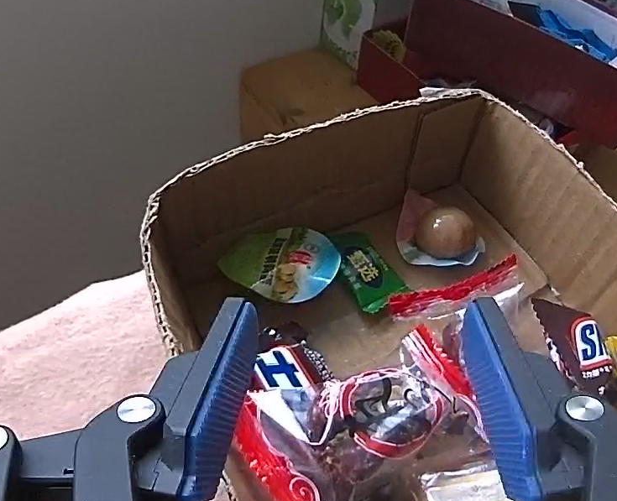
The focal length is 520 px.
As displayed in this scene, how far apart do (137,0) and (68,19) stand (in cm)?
8.8

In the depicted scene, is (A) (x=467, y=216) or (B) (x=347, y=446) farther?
(A) (x=467, y=216)

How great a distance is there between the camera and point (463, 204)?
25.3 centimetres

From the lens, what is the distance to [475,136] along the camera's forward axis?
236mm

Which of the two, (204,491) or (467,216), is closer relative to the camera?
(204,491)

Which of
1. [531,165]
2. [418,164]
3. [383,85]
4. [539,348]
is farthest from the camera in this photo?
[383,85]

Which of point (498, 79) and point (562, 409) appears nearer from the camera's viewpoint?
point (562, 409)

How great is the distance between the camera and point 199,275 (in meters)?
0.217

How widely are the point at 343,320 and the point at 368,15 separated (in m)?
0.553

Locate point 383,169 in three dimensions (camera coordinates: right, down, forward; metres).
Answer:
(0.034, -0.037, 0.231)

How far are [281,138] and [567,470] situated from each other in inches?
6.13

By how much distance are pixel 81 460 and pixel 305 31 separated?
0.754 meters

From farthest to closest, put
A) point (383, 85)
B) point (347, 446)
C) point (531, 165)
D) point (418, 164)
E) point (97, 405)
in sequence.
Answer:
point (383, 85) → point (418, 164) → point (531, 165) → point (97, 405) → point (347, 446)

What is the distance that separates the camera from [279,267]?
0.205 metres

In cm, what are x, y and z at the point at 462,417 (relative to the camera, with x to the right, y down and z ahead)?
(4.8, 5.5, 15.6)

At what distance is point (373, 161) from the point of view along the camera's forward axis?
0.224 meters

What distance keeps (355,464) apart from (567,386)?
0.071 meters

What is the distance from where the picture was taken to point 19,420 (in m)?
0.184

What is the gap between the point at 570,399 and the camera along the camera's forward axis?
0.078 metres

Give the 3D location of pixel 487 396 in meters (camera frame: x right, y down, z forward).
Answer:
(0.033, 0.029, 0.093)

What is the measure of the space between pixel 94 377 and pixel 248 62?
0.610 meters

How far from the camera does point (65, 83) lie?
0.561m

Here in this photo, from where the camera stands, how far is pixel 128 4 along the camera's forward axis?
537 mm
